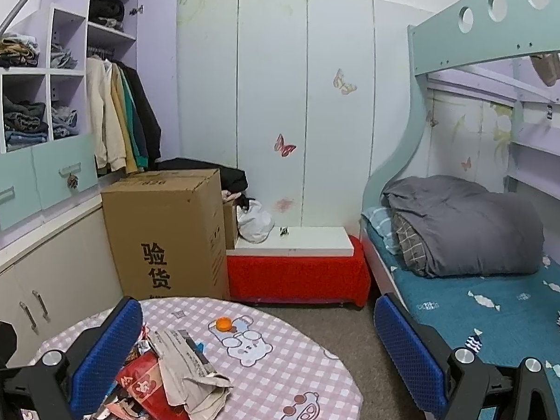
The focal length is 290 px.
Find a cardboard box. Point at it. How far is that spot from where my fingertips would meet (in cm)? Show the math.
Where the fingertips would meet: pixel (261, 295), depth ≈ 12.9 cm
Cardboard box: pixel (229, 209), depth ≈ 146.7 cm
Forward = object depth − fingertip depth = 146.7 − 12.9 = 133.8 cm
Right of the fingertips ≈ -15.3 cm
Down from the fingertips ≈ -7.0 cm
Straight-line distance = √(forward² + right² + down²) = √(133.8² + (-15.3)² + (-7.0)²) = 134.9 cm
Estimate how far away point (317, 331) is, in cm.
142.3
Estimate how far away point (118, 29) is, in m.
1.263
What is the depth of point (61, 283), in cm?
82.9
